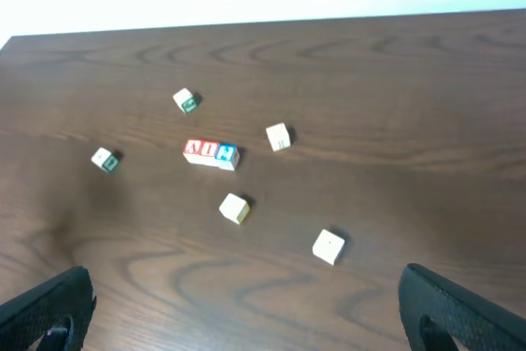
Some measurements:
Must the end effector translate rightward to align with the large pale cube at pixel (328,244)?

yes

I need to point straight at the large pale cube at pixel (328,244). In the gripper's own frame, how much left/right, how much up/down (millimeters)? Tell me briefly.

Go 112mm right and 180mm down.

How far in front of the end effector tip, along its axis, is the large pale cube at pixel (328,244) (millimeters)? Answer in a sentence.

Along where the gripper points, the separation between its tips and the large pale cube at pixel (328,244) is 262mm.

